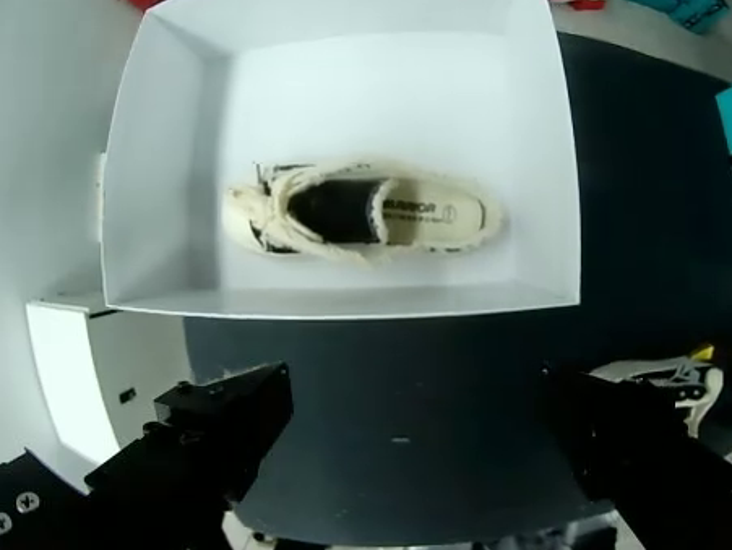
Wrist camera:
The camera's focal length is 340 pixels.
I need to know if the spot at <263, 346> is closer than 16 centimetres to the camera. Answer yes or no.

no

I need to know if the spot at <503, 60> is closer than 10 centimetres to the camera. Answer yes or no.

no

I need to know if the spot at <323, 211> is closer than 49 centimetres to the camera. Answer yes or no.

yes

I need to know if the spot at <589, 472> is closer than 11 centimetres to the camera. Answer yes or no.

yes

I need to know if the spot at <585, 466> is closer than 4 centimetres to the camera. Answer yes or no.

no

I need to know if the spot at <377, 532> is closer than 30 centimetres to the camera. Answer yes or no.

no

